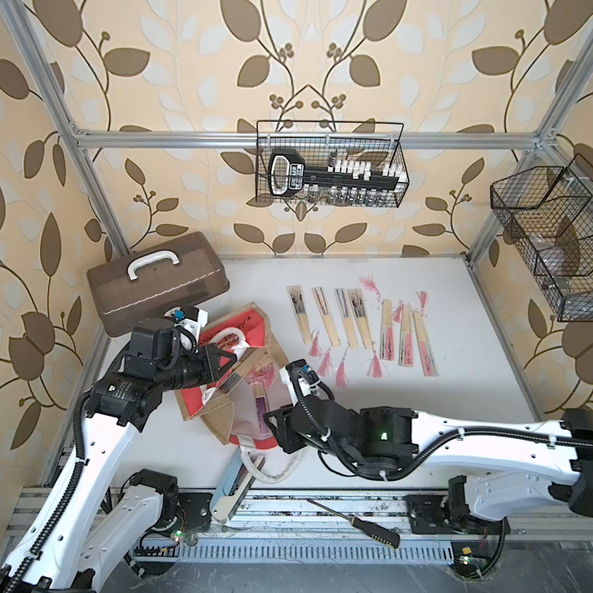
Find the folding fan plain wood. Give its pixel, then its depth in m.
(325, 367), 0.967 m
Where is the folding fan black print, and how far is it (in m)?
(295, 291), 1.122 m
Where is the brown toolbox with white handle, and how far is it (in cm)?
(140, 285), 89.5 cm
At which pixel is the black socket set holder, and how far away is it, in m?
(383, 186), 0.856 m
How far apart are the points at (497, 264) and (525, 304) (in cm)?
19.1
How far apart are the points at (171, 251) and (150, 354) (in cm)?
46.1
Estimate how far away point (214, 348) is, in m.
0.639
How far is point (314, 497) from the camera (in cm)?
78.1
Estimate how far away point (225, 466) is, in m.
0.808
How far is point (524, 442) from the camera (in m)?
0.433
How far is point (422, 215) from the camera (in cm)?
112.2
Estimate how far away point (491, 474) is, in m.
0.456
